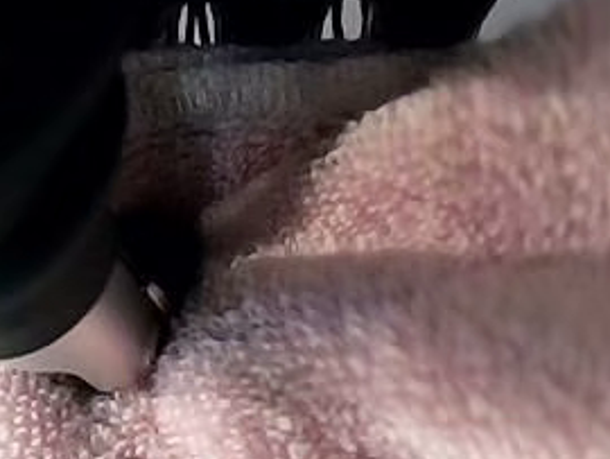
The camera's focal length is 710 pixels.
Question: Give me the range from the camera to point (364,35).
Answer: 145 millimetres or so.

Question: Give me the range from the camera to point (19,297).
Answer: 85 millimetres or so.

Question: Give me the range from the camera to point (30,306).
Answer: 87 millimetres or so.

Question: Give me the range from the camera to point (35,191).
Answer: 78 millimetres or so.

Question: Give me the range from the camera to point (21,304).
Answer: 86 millimetres or so.

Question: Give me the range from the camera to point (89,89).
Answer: 83 millimetres or so.

